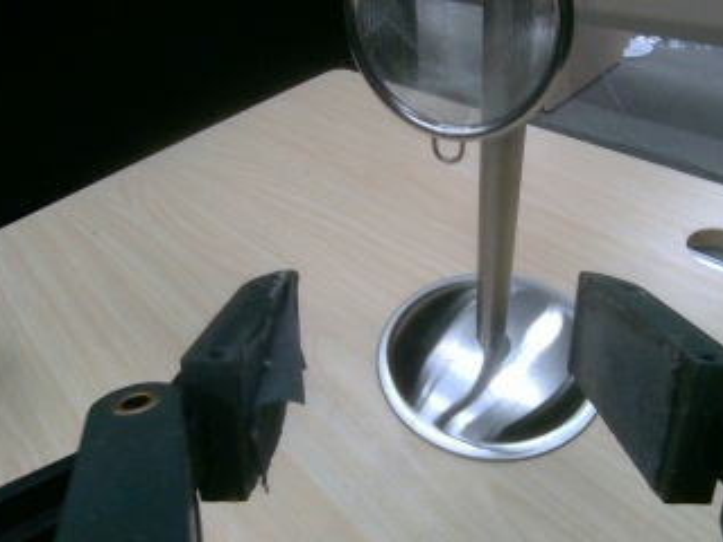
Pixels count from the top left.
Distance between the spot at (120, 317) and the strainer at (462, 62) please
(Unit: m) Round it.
roughly 0.33 m

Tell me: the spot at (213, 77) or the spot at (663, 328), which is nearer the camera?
the spot at (663, 328)

